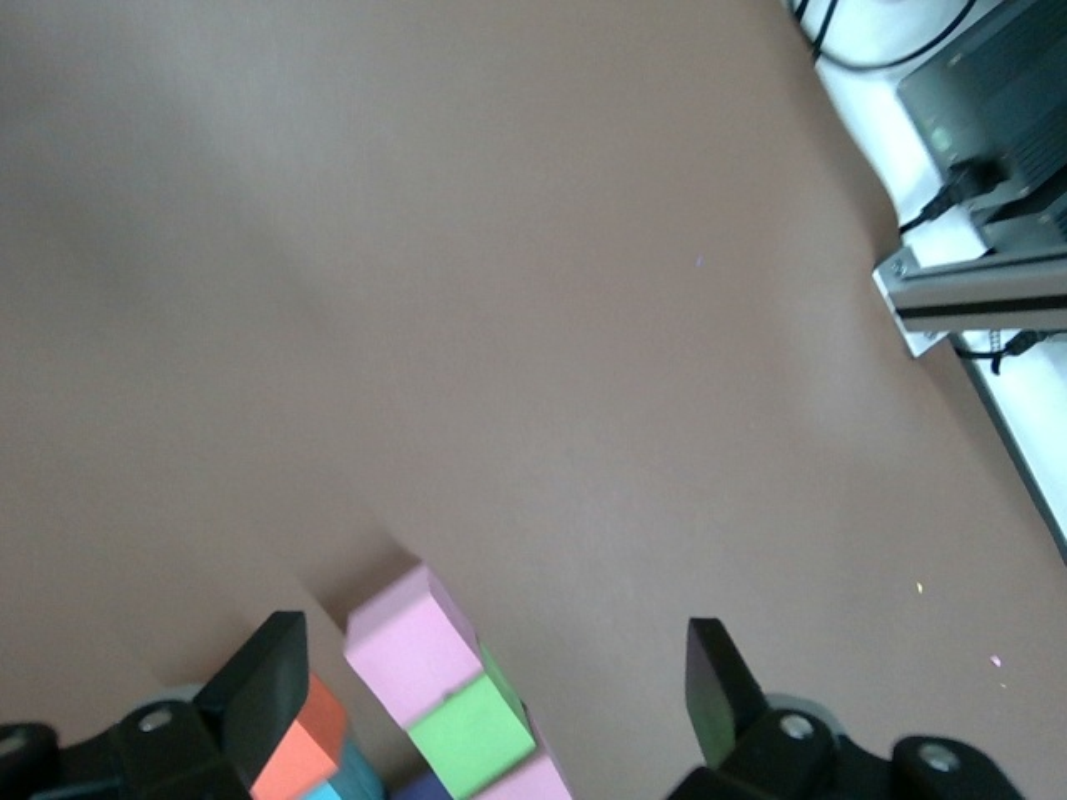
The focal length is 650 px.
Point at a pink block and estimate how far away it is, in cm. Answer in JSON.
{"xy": [412, 645], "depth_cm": 38.3}
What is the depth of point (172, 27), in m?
0.383
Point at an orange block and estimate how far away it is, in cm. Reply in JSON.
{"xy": [305, 759], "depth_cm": 37.6}
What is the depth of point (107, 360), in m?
0.390
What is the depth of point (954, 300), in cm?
44.6
